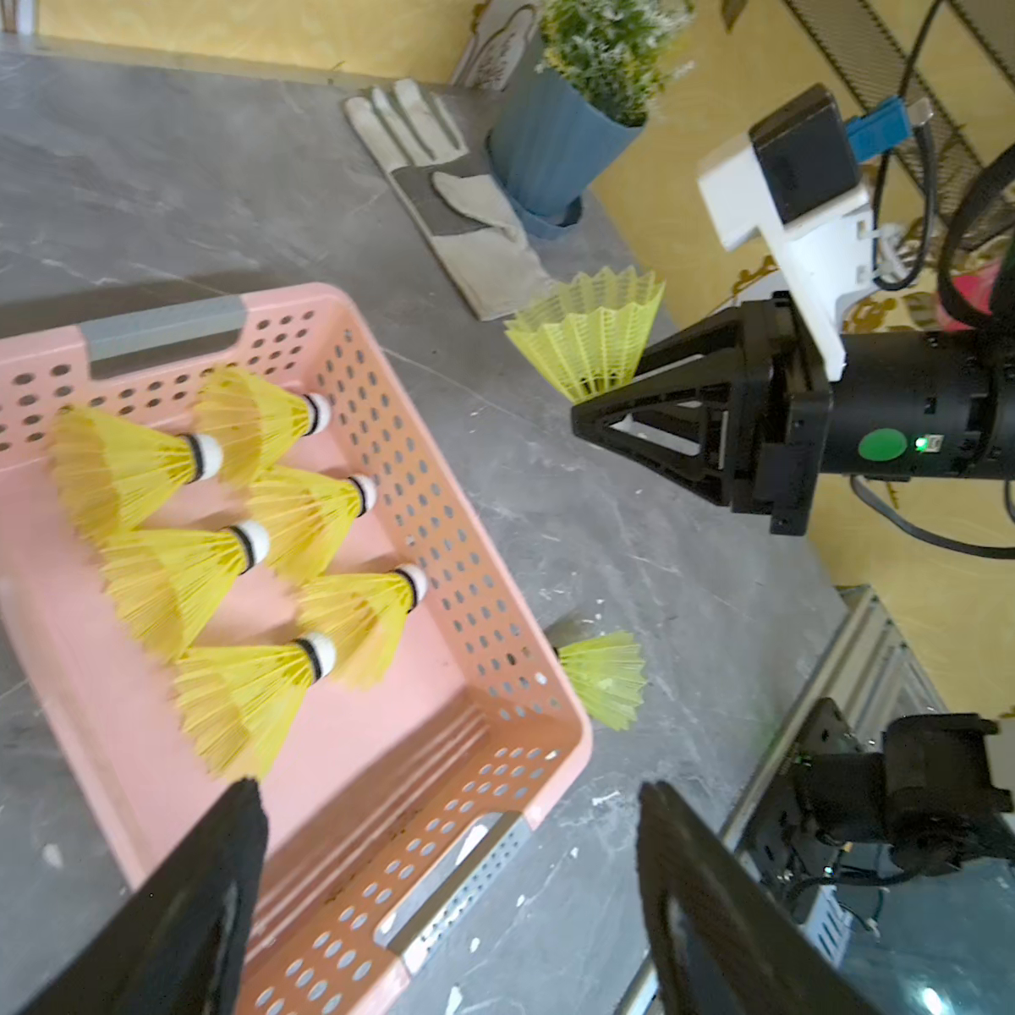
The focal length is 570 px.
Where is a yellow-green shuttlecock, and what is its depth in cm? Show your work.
Pixel: (580, 332)
Endpoints: (567, 283), (632, 378)
Span in the image = sqrt((632 - 567)^2 + (378 - 283)^2) = 115 px
True span ≈ 5.0 cm
Depth = focal length * true span / span in the image = 570 * 5.0 / 115 = 24.8 cm
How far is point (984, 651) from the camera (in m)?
0.64
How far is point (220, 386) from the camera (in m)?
0.33
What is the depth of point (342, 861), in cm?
30.4
